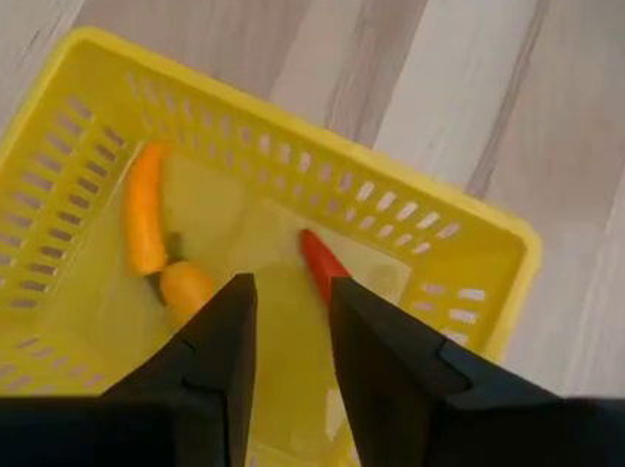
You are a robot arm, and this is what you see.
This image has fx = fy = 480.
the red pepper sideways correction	17 mm right
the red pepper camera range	173 mm
